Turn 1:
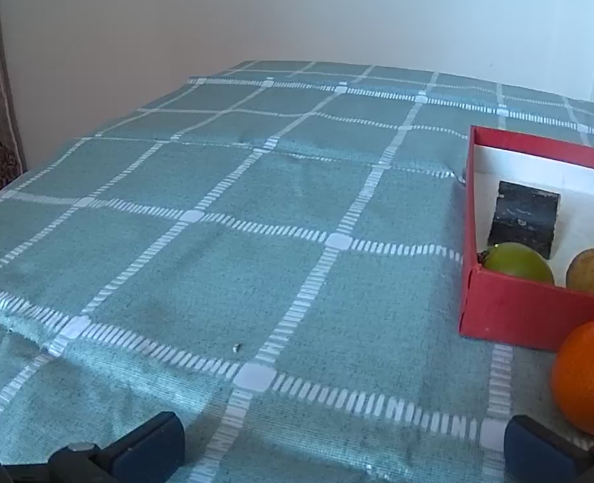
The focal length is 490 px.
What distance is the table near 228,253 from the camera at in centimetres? ~24.3 cm
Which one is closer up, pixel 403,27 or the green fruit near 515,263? The green fruit near 515,263
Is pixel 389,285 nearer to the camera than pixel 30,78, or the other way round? Pixel 389,285
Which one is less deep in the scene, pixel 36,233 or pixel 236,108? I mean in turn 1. Pixel 36,233
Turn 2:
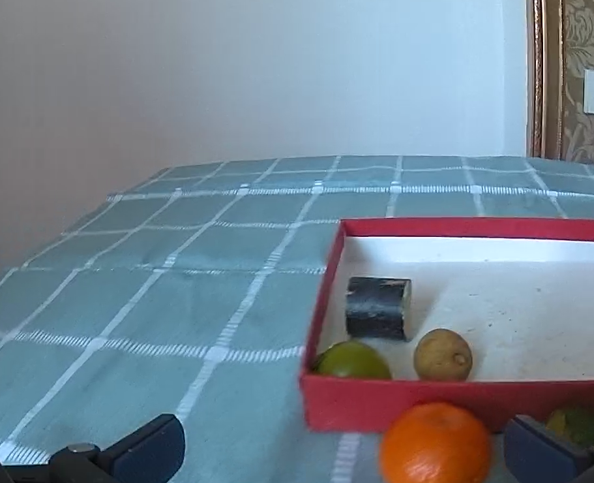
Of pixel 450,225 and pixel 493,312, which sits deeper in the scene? Pixel 450,225
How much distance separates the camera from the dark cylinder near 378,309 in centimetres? ~25.1 cm
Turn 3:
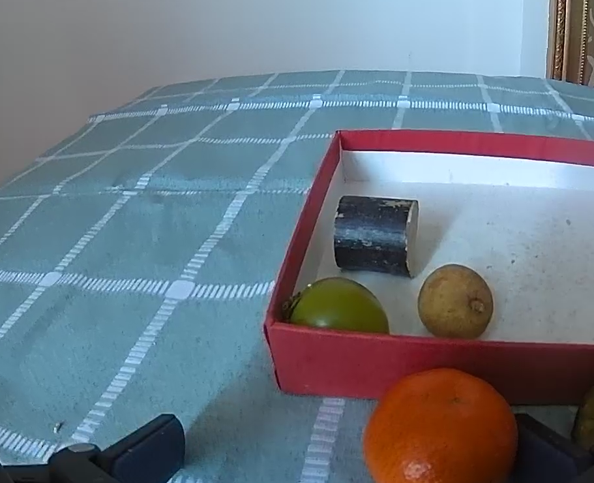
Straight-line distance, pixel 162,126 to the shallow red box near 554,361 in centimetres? ~43.6 cm
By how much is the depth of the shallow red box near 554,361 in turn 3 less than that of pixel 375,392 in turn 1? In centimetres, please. 3.3 cm
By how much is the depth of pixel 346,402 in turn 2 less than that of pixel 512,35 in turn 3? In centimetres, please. 57.8 cm
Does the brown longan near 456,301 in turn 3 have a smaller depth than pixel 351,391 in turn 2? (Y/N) Y
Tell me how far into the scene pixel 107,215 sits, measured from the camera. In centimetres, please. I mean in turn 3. ~31.2 cm
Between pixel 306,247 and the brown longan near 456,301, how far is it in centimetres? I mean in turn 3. ~7.1 cm
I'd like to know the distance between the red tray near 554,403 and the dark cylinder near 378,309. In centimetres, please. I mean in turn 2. ~10.5 cm
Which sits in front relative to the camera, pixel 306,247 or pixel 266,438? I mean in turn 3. Pixel 266,438
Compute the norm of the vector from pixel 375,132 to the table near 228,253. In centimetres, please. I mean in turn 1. ~20.5 cm
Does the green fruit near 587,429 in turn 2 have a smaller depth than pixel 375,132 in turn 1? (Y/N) Y
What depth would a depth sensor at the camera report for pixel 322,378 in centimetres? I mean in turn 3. ~15.6 cm
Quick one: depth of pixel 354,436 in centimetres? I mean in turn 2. ~20.2 cm
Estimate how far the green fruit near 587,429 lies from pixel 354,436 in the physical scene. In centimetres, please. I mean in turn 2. ~10.1 cm
